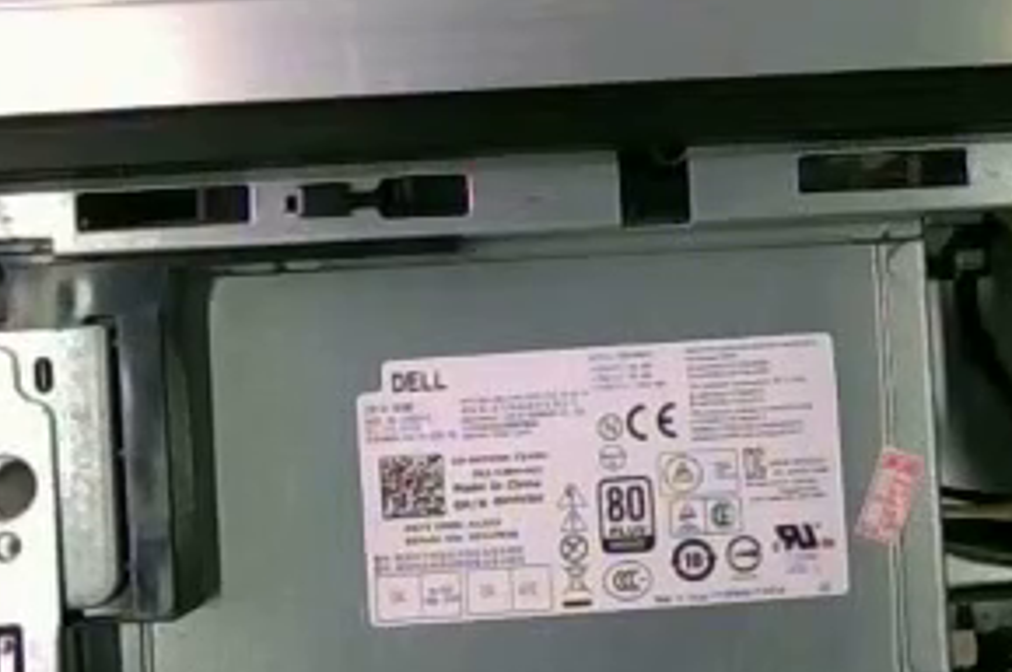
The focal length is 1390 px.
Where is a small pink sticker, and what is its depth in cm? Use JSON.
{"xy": [894, 477], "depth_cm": 22.4}
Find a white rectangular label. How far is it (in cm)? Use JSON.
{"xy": [670, 474], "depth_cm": 22.3}
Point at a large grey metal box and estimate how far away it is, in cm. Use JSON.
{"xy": [281, 659], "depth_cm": 22.1}
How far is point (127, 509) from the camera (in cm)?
21.1
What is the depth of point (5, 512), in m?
0.21
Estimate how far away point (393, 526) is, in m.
0.22
